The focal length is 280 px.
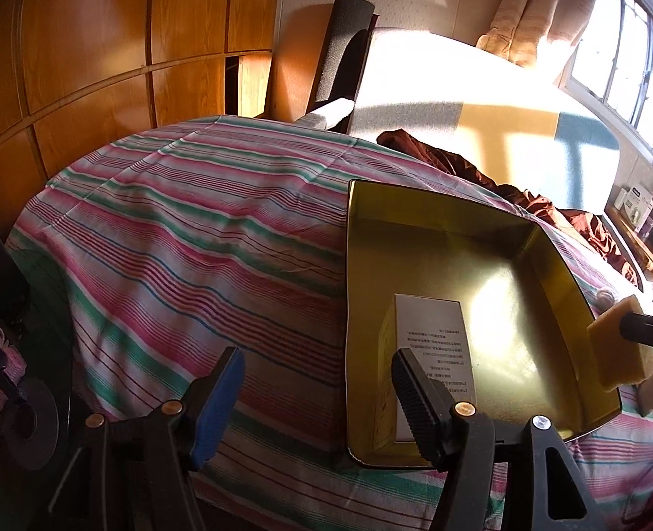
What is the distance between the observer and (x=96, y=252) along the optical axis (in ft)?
0.809

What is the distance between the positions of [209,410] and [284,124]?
0.594 meters

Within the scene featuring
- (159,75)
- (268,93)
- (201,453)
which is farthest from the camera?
(268,93)

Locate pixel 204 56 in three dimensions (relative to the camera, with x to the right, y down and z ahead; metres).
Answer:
(-0.414, -0.734, 0.708)

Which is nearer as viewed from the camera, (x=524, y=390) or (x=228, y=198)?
(x=524, y=390)

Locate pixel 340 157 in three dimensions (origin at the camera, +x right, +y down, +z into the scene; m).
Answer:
(0.026, -0.190, 0.467)

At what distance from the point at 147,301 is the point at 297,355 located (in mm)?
140

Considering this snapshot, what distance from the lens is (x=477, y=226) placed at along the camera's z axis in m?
0.330

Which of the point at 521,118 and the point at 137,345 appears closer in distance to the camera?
the point at 137,345

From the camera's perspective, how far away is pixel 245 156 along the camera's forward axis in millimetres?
440

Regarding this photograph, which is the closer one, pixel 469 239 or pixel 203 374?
pixel 203 374

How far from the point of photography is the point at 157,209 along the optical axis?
29.7 cm

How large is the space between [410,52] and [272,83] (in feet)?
2.426

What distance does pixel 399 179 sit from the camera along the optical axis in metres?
0.429

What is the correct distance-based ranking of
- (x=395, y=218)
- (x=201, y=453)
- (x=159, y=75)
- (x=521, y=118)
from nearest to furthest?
(x=201, y=453)
(x=395, y=218)
(x=159, y=75)
(x=521, y=118)

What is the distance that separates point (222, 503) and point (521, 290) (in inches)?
14.44

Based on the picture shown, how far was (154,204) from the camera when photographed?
0.305 metres

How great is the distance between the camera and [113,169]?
0.392m

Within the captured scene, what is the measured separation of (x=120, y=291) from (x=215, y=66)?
98.0 cm

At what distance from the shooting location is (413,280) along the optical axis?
273 mm

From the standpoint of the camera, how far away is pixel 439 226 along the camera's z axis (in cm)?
33.7

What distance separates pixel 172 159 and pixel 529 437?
1.813 ft

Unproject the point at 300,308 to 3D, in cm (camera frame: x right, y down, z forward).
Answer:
(-2.2, 3.6, 23.6)
